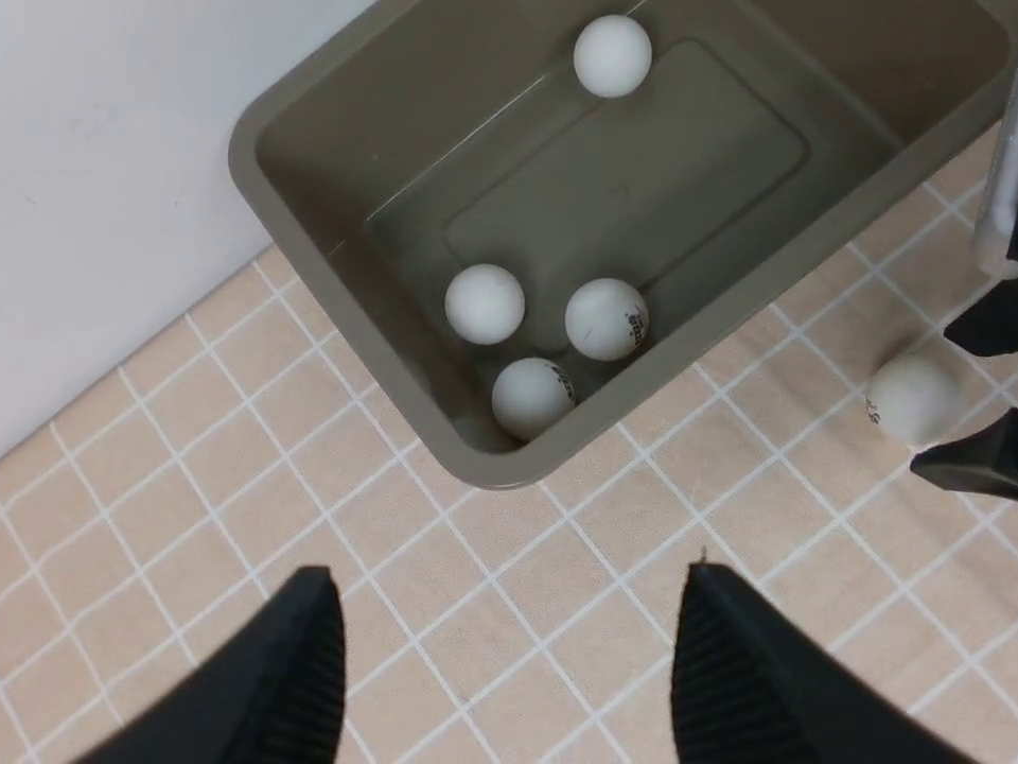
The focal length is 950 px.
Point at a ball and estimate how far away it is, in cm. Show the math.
Position in the image: (612, 54)
Edge pixels: (574, 56), (651, 56)
Size in the image = 651 − 574 = 77 px
True size ≈ 3.9 cm
Distance = focal length × true size / size in the image = 950 × 3.9 / 77 = 48.1 cm
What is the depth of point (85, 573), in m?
0.504
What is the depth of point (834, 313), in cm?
46.3
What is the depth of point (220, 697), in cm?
8.3
